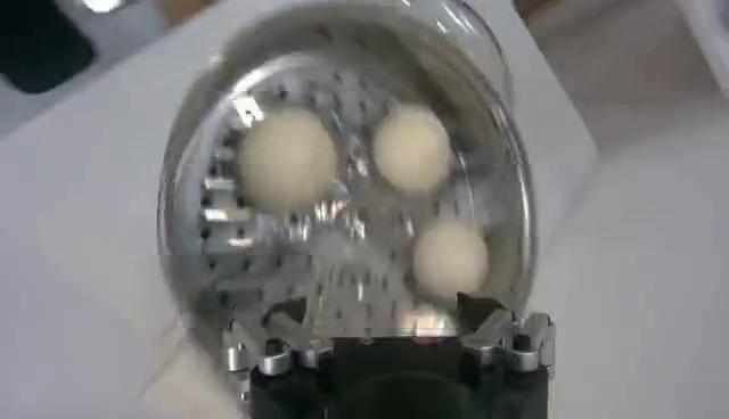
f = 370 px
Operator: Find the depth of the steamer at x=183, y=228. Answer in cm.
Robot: 25.5 cm
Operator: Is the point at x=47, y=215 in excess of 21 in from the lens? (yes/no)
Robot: no
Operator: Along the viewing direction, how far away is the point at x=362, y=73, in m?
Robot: 0.334 m
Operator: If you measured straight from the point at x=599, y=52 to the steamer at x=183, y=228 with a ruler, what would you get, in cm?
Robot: 135.2 cm
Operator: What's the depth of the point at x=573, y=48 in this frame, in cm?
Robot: 128.6 cm
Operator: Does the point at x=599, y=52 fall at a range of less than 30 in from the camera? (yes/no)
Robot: no
